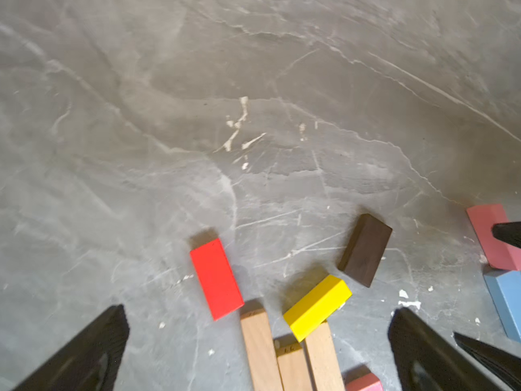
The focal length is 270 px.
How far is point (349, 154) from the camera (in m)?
0.30
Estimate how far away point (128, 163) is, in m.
0.27
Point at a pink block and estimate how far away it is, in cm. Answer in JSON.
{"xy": [505, 258], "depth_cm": 26.8}
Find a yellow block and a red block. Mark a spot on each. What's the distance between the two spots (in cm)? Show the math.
Yellow block: pixel (309, 313), depth: about 23.4 cm
Red block: pixel (209, 259), depth: about 24.5 cm
Difference in the image plane: about 9.7 cm
Depth difference = 24.5 - 23.4 = 1.1 cm
Straight-line distance = sqrt(difference in the image plane^2 + depth difference^2) = sqrt(9.7^2 + 1.1^2) = 9.8 cm
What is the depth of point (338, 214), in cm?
28.1
